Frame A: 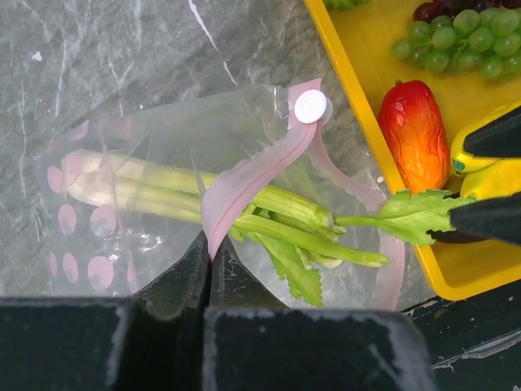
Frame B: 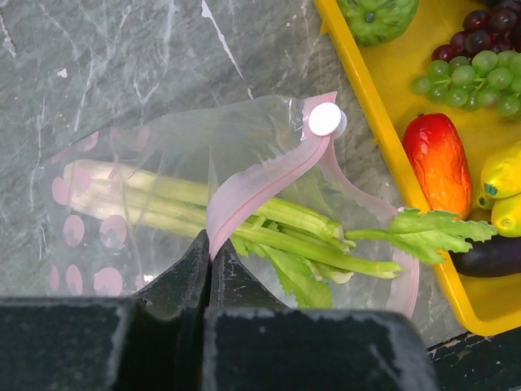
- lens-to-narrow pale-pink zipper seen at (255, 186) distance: 13.0 cm
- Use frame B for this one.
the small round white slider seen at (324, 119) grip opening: 1.8 cm
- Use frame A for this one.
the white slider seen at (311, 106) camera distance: 15.9 cm
